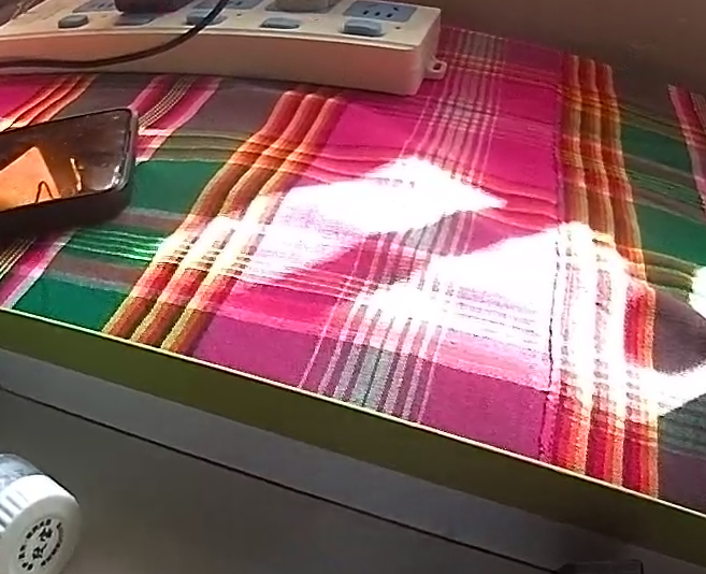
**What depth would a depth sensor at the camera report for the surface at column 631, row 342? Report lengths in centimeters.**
19.2 cm.

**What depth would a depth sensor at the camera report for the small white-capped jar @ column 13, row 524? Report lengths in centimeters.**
10.9 cm.

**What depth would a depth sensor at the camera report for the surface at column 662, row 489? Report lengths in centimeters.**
15.2 cm.

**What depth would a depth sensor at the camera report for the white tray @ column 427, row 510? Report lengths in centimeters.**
13.3 cm.

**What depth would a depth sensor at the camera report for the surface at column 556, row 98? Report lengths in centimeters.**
32.5 cm.

